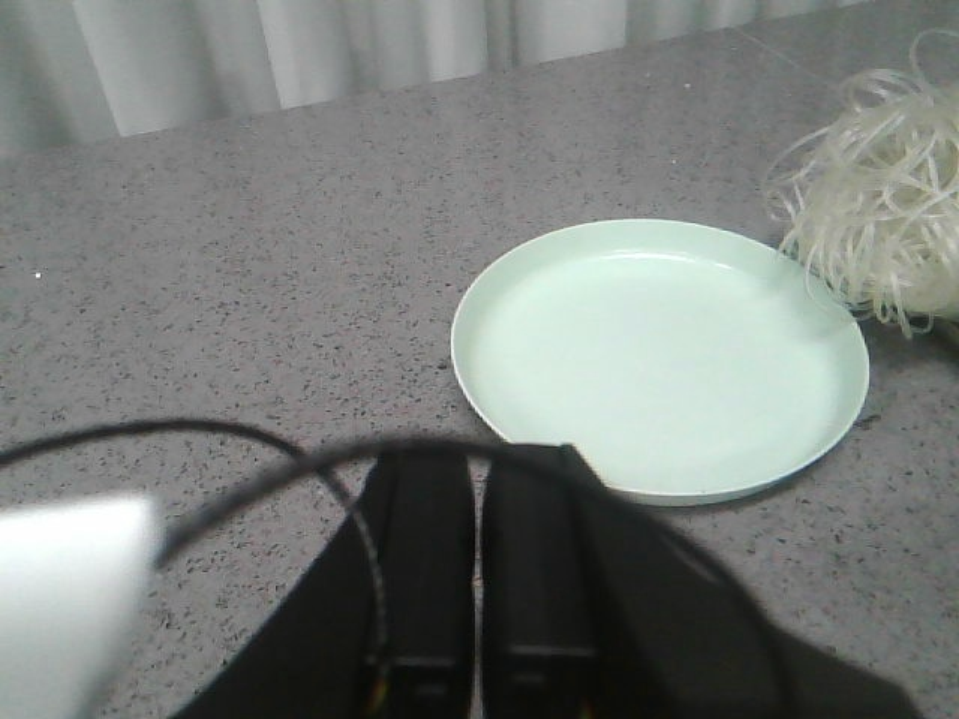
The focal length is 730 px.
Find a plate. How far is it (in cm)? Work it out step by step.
Location: (670, 348)
Opposite edges: (483, 273), (842, 437)
Apparent size = sqrt((842 - 483)**2 + (437 - 273)**2) = 395 px
Actual size ~ 18.0 cm
Depth = focal length * actual size / apparent size = 730 * 18.0 / 395 = 33.3 cm
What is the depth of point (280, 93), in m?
0.598
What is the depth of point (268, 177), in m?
0.514
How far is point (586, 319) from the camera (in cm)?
37.1
